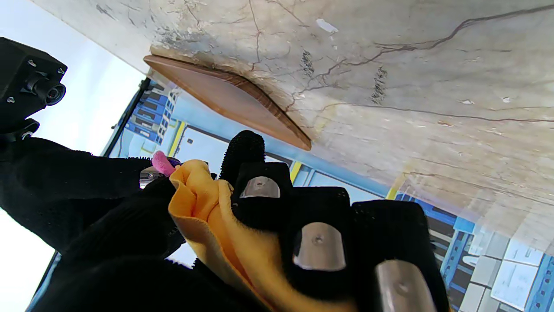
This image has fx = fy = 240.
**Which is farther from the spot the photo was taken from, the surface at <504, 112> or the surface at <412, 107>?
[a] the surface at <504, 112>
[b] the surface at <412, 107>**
b

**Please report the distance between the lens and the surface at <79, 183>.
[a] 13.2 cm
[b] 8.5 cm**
a

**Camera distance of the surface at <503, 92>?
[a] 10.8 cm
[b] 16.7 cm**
a

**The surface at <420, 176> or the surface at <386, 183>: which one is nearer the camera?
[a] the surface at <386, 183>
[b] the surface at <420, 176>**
b

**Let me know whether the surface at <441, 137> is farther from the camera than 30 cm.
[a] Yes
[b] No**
b

